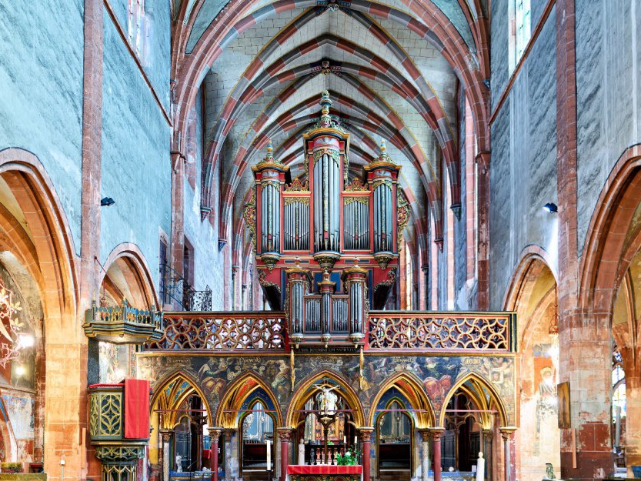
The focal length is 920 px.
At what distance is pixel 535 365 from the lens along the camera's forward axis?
24.7 meters

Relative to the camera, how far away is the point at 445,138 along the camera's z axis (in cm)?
3109

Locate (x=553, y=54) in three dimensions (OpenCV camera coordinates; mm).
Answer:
(4488, -3585, 17697)

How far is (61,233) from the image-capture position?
1508 cm

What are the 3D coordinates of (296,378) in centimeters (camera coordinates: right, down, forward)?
(-53, 304, 2028)

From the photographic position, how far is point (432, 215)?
3954cm

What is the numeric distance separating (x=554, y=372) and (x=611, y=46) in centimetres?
1238

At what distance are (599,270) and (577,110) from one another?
295 cm

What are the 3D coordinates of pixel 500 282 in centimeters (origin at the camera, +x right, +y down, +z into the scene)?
(451, 104, 2301)

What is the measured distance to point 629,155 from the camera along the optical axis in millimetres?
13345

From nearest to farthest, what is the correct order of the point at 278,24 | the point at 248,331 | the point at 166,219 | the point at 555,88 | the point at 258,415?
the point at 555,88 → the point at 248,331 → the point at 166,219 → the point at 278,24 → the point at 258,415

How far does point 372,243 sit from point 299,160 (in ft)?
75.7

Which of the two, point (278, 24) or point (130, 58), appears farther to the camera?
point (278, 24)

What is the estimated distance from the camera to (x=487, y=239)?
24697mm

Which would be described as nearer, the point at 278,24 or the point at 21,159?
the point at 21,159

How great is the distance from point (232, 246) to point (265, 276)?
19460mm

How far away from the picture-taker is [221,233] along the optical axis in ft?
122

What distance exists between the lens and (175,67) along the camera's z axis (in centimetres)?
2490

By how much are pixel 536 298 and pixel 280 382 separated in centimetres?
674

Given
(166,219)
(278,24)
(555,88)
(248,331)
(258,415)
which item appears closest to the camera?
(555,88)

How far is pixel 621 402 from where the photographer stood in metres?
31.3

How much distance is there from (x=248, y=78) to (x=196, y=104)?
211cm
